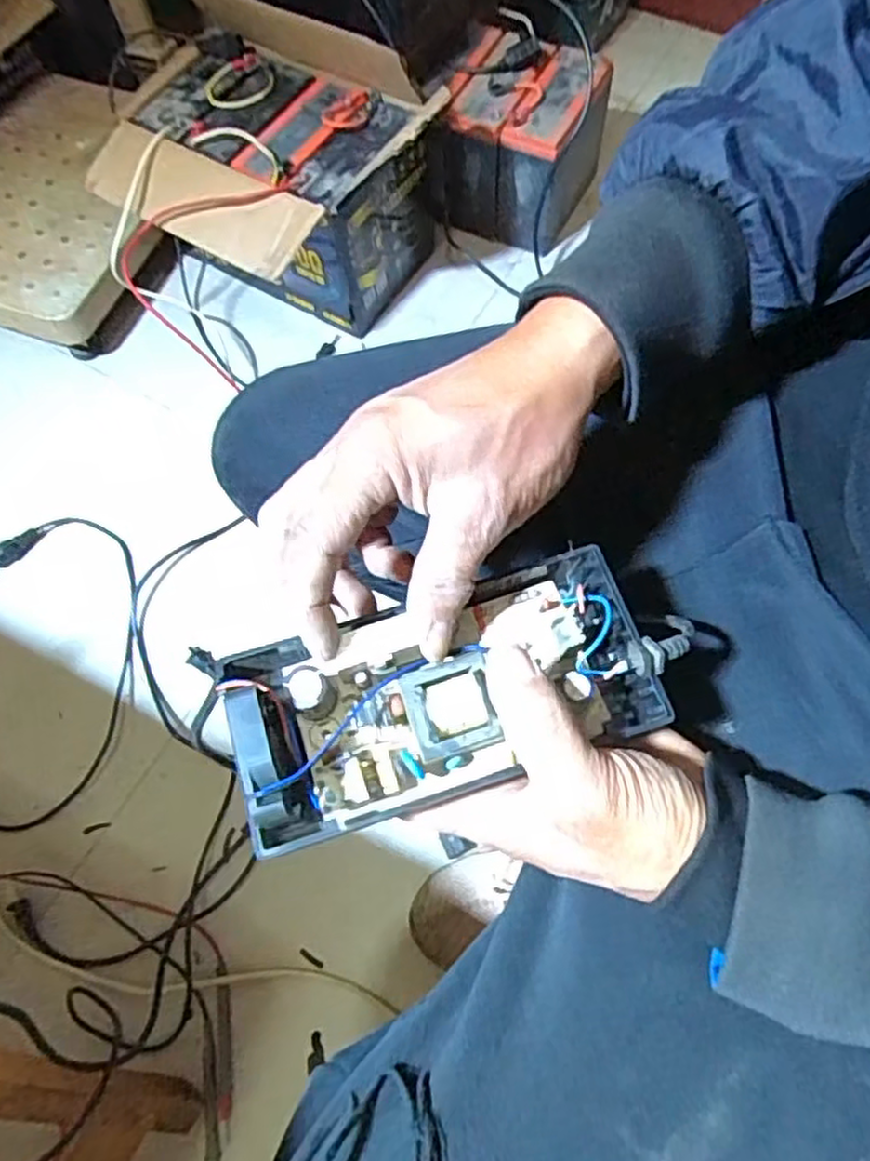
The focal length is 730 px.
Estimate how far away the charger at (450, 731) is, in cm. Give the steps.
Opposite edges: (237, 774), (688, 633)
Actual size ≈ 19.4 cm
Size in pixels = √((688 - 237)² + (774 - 633)²) = 473 px
Distance from the camera = focal length × actual size / size in pixels = 730 × 19.4 / 473 = 29.9 cm
